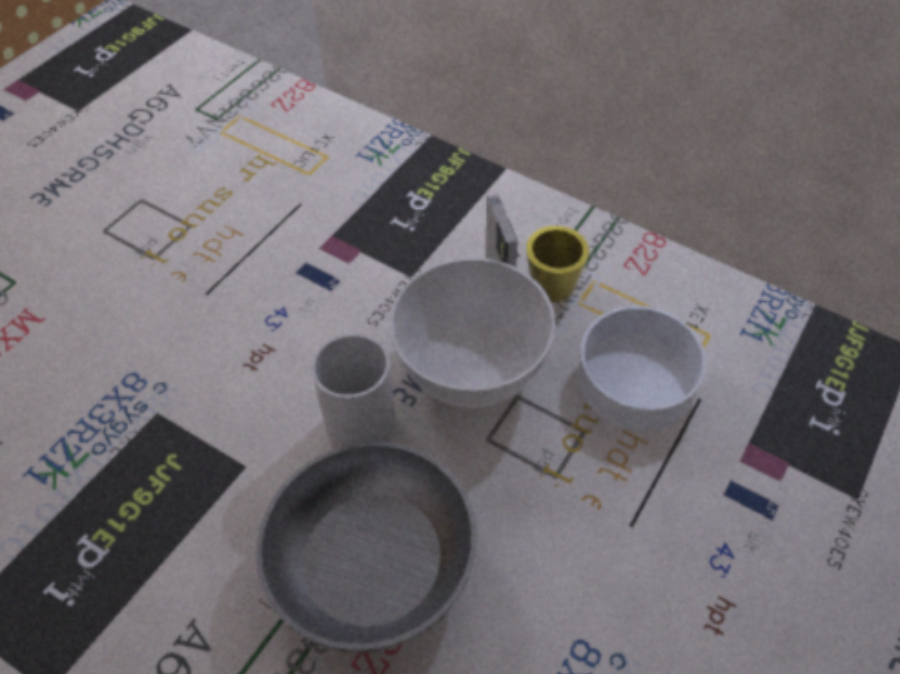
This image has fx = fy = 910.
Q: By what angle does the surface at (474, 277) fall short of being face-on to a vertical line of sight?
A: 76°
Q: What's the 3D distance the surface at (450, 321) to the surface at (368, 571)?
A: 0.197 meters
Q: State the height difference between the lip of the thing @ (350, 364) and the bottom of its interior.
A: 0.075 meters
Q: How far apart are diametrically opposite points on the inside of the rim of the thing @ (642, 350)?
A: 0.084 meters
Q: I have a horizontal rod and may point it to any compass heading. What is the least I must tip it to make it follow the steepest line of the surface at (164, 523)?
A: 0°
